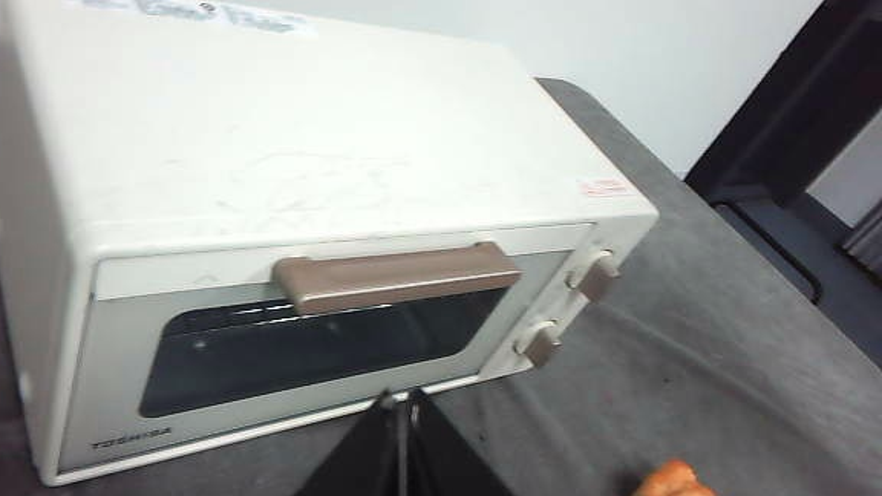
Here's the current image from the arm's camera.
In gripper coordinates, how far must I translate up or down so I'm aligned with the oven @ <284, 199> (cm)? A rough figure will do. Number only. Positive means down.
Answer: 2
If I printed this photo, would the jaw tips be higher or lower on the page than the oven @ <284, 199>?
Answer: lower
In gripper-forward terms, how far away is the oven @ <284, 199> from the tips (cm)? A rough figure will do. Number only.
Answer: 20
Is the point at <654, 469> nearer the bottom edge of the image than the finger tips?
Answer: yes
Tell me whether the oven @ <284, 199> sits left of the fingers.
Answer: yes
